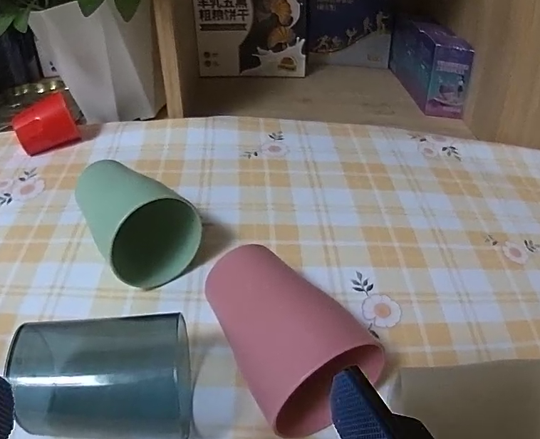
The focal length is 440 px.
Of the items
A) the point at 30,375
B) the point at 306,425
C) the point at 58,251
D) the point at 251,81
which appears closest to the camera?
the point at 30,375

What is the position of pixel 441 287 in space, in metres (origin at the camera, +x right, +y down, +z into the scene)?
(0.135, 0.049, 0.322)

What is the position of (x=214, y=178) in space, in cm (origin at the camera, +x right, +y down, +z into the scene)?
(-5.1, -3.9, 41.4)

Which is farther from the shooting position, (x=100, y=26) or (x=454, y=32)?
(x=454, y=32)

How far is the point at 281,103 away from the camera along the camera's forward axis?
60.1cm

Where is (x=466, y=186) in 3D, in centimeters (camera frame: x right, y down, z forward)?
(21.1, -3.8, 43.5)

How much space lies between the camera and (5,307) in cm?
27.7

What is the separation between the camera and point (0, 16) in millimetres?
388

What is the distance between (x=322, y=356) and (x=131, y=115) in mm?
434

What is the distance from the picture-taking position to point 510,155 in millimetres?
493

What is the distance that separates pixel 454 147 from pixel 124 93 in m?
0.40

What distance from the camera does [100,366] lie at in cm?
18.2

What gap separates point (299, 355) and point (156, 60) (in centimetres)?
42.8

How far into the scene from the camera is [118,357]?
186 mm

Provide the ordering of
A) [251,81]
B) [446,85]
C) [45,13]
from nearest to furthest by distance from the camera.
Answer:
[45,13] → [446,85] → [251,81]

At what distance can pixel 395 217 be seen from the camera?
0.38 m

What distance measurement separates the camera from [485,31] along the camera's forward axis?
510 mm

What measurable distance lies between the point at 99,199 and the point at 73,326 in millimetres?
116

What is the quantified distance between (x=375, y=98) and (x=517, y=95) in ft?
0.73

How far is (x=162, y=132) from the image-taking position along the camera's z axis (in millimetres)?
469

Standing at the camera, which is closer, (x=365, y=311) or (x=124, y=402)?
(x=124, y=402)

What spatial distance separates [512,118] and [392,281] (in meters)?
0.34

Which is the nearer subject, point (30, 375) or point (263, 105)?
point (30, 375)
